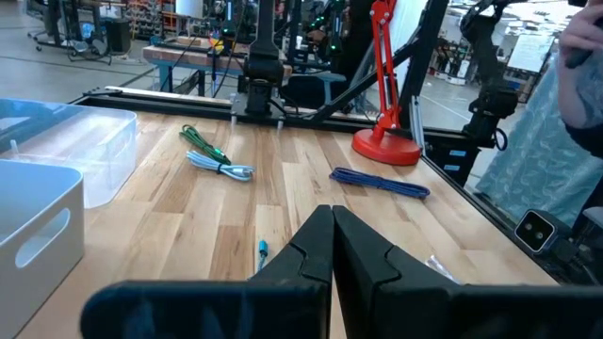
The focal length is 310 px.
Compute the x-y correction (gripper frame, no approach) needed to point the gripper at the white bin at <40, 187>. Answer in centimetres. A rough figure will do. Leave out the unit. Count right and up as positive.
-25, -5
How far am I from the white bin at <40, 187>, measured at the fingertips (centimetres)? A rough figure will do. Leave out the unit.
30
